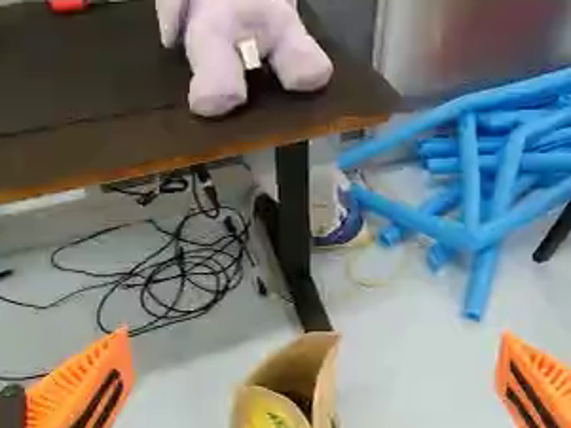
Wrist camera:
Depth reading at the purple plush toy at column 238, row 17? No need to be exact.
59 centimeters
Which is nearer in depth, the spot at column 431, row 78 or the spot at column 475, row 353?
The spot at column 475, row 353
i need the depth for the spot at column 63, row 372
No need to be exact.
15 centimeters
